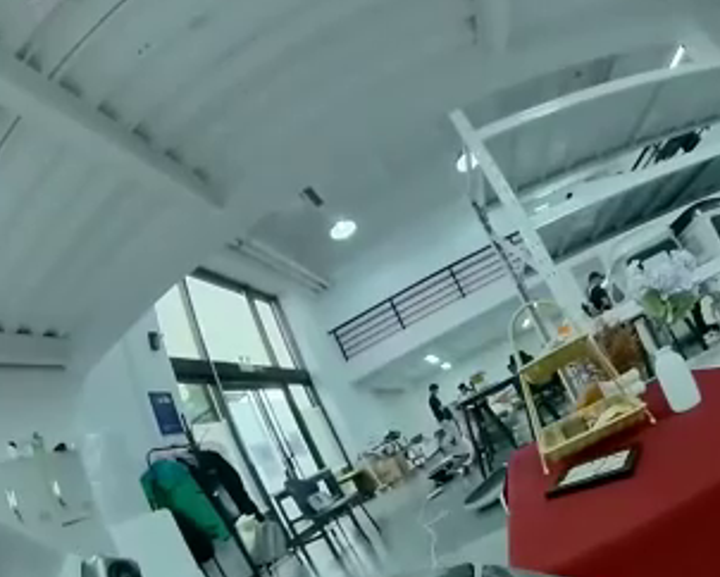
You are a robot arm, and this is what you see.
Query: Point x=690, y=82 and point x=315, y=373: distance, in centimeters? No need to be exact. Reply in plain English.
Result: Straight-line distance, point x=690, y=82 to point x=315, y=373: 617 cm.
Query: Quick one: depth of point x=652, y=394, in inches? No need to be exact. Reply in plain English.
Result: The z-distance from the camera to point x=652, y=394 is 27 in.
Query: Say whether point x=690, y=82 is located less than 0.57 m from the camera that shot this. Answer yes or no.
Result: No
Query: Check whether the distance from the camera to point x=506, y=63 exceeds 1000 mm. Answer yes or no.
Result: Yes
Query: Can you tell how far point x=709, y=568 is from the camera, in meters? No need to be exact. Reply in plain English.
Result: Point x=709, y=568 has a depth from the camera of 0.18 m.
